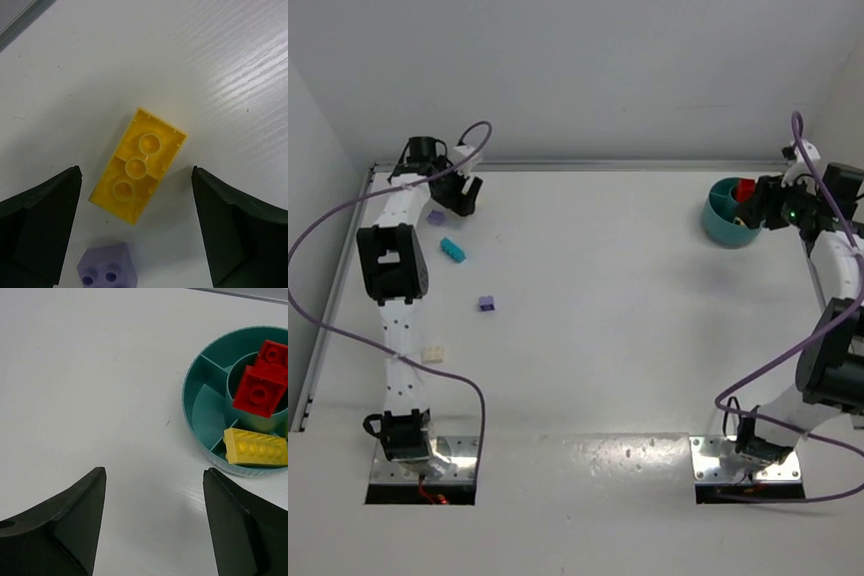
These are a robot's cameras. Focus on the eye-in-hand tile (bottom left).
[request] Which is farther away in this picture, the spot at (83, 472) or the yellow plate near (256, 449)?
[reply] The spot at (83, 472), I'd say.
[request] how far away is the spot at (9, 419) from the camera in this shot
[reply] Estimated at 17.2 inches.
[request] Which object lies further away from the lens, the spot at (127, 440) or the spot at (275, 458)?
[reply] the spot at (127, 440)
